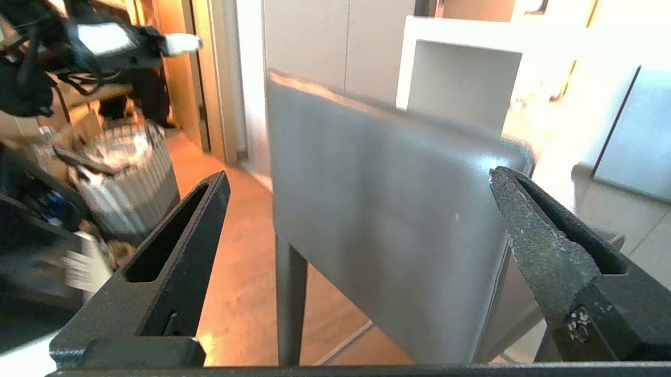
Q1. The backrest at column 388, row 220 is how far from the camera? In centimetres, please.
A1. about 31.1 cm

Q2. Point column 106, row 217 — depth? In centimetres, please.
A2. about 117.0 cm

Q3. What distance separates point column 227, row 238 from the camera? In centimetres, please.
A3. about 142.0 cm

Q4. is point column 398, row 36 nearer to camera compared to point column 350, row 235
A4. no

Q5. Find the depth of point column 426, row 229. In centimetres, please.
A5. about 27.4 cm

Q6. Please report the distance between the lens and point column 485, row 289. In centimetres, please.
A6. about 25.1 cm

Q7. Depth to point column 613, row 222, please. In centimetres, please.
A7. about 165.4 cm

